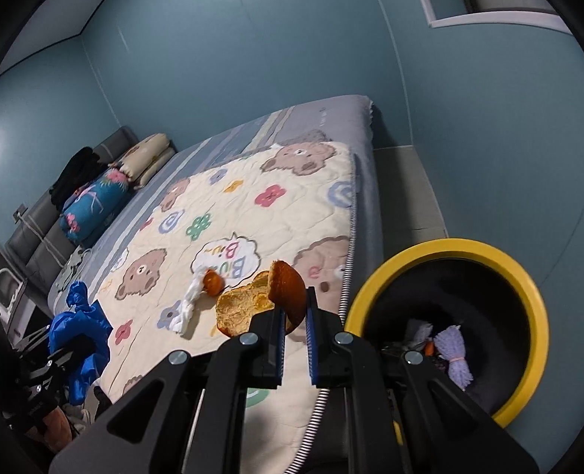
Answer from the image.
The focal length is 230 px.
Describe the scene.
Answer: A bed with striped grey bedding and a pale cartoon-print quilt stands in a room with blue-grey walls. A black round container with a yellow rim is to the right of the bed, with a few items inside. Black gripper fingers reach in from the bottom, and a crumpled blue item is at the left edge.
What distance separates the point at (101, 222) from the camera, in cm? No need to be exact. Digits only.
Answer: 124
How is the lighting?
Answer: The room is evenly lit, though the inside of the dark container is dim.
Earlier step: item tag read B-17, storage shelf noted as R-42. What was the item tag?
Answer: B-17
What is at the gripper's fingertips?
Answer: A brown and tan soft-looking item
